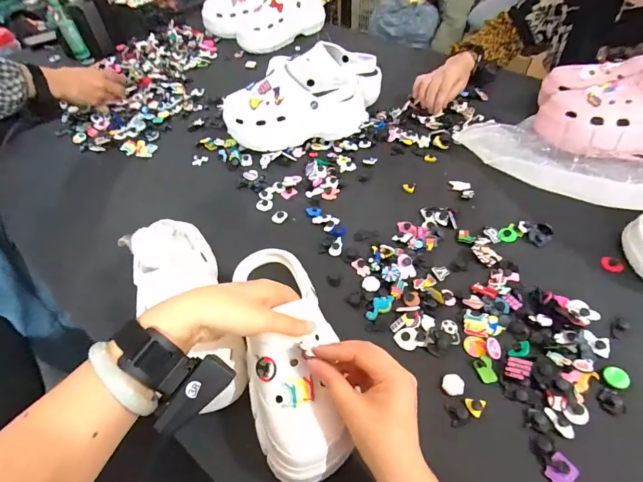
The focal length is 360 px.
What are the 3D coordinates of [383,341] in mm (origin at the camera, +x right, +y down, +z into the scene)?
(78, 128, 452)

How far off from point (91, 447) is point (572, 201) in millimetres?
659

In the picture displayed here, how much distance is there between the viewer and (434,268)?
1.680 feet

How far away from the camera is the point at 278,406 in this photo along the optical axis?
329 millimetres

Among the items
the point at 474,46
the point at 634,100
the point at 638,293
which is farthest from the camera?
the point at 474,46

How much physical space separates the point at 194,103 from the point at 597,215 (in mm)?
811

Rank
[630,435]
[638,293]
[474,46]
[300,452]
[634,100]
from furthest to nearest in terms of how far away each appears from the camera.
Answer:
[474,46]
[634,100]
[638,293]
[630,435]
[300,452]

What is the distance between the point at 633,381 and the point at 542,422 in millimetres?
121

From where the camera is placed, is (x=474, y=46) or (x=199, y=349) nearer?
(x=199, y=349)

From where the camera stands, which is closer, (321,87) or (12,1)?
(321,87)

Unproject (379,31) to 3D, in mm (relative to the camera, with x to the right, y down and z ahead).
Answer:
(398, -1434, 2575)

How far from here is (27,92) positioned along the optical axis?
0.64m

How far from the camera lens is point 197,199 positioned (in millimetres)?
626

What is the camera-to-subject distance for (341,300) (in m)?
0.49

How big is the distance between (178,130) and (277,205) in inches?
13.21

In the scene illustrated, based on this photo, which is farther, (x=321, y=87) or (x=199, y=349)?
(x=321, y=87)

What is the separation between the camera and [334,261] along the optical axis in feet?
1.77

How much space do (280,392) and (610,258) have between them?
488 millimetres

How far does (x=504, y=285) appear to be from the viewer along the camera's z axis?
0.49 m

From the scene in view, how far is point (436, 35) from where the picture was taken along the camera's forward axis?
8.274 ft

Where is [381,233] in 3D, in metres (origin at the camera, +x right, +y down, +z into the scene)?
(0.094, -0.011, 0.572)

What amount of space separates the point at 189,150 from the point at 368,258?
44.4 cm

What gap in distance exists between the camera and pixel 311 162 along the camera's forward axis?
2.214 ft
